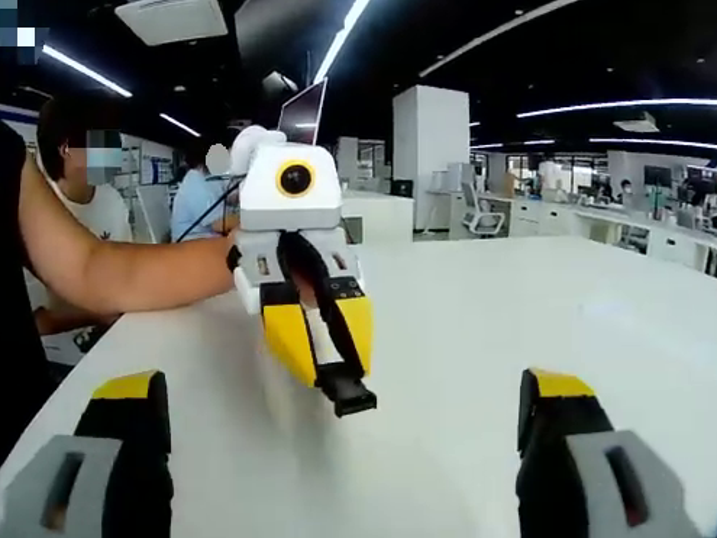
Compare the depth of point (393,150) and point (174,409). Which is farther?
Point (393,150).
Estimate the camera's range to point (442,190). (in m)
Roughly 4.08 meters from the viewpoint.
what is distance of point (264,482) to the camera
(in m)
Depth: 0.13 meters.
